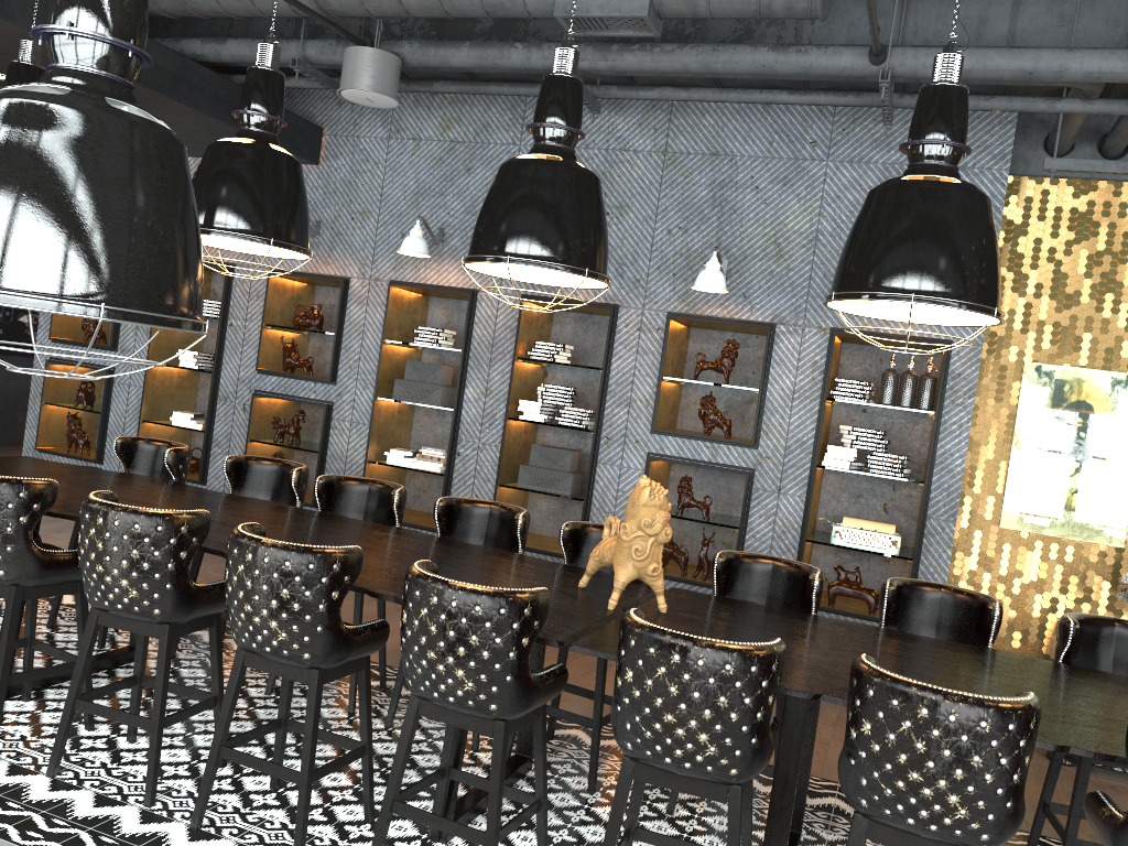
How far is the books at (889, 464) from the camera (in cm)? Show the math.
Edges: (866, 464), (907, 464)
Actual size ≈ 27.0 cm
Size in the image = 907 - 866 = 41 px
Focal length ≈ 980 px
Depth = focal length * actual size / size in the image = 980 * 27.0 / 41 = 645.4 cm
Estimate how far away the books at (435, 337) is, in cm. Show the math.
Edges: (415, 334), (455, 337)
Actual size ≈ 30.6 cm
Size in the image = sqrt((455 - 415)^2 + (337 - 334)^2) = 40 px
Depth = focal length * actual size / size in the image = 980 * 30.6 / 40 = 749.7 cm
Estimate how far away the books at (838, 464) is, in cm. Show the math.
Edges: (821, 464), (852, 470)
Actual size ≈ 21.1 cm
Size in the image = sqrt((852 - 821)^2 + (470 - 464)^2) = 32 px
Depth = focal length * actual size / size in the image = 980 * 21.1 / 32 = 646.2 cm
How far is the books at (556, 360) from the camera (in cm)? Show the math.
Edges: (529, 358), (570, 359)
Actual size ≈ 30.3 cm
Size in the image = sqrt((570 - 529)^2 + (359 - 358)^2) = 41 px
Depth = focal length * actual size / size in the image = 980 * 30.3 / 41 = 724.2 cm
